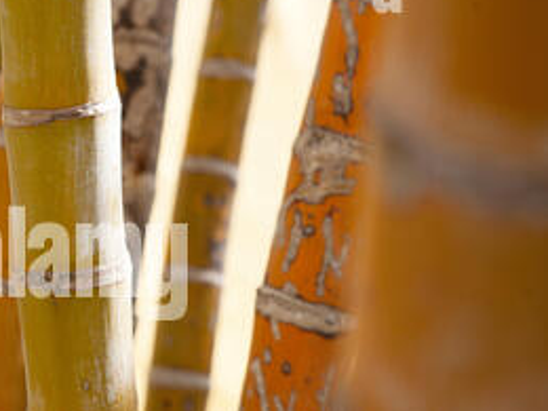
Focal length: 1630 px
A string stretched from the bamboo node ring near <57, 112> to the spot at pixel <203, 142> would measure 1.4 ft.
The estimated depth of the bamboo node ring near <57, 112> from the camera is 2.7 ft.
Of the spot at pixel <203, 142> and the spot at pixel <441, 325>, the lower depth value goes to the spot at pixel <441, 325>.
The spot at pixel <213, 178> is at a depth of 4.0 ft.
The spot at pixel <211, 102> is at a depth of 4.1 ft.
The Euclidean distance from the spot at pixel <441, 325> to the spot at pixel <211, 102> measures 2.2 ft.
